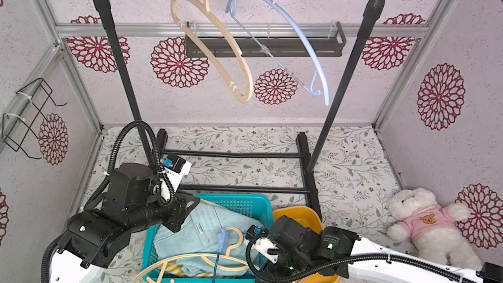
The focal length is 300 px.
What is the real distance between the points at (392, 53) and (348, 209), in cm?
56.6
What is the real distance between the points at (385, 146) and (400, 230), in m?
0.46
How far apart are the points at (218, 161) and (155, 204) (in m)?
0.58
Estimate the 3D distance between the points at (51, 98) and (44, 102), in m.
0.03
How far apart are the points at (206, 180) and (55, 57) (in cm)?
62.6
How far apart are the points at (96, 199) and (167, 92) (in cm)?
73.0
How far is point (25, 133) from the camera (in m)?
0.77
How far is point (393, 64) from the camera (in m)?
1.07
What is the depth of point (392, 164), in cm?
117.5
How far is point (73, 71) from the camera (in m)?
1.04
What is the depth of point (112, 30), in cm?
67.5
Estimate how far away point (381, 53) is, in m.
1.04
